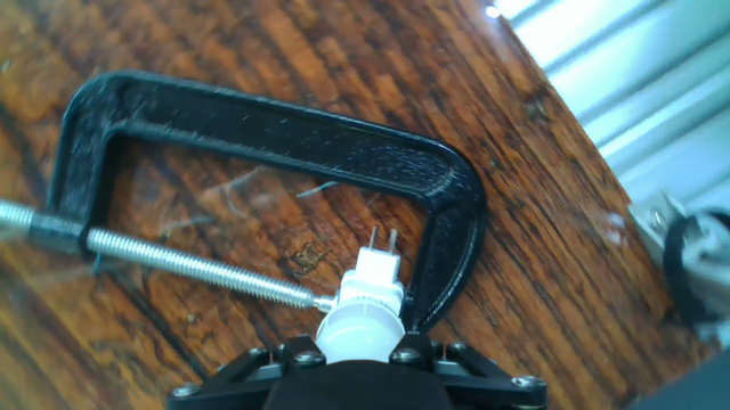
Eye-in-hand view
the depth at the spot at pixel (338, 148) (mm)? 347
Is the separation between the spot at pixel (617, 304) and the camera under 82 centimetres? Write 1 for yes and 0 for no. 1
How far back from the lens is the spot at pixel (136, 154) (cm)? 36.6
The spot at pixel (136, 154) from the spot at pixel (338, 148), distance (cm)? 14.5
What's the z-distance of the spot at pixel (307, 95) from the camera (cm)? 35.8
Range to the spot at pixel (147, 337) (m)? 0.375
